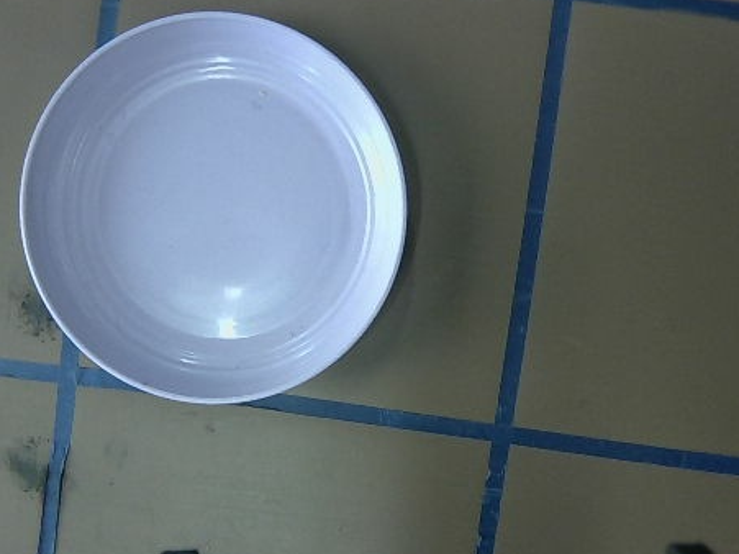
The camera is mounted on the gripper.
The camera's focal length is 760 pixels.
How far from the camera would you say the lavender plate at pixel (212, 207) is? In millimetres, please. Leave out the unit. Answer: 414
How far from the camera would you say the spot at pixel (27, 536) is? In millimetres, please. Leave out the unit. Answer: 426
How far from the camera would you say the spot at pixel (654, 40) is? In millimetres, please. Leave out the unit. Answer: 405
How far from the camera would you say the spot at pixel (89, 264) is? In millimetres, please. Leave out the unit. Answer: 412
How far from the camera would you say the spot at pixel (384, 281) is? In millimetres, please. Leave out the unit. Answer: 395
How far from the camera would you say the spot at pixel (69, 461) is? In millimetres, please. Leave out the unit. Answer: 424
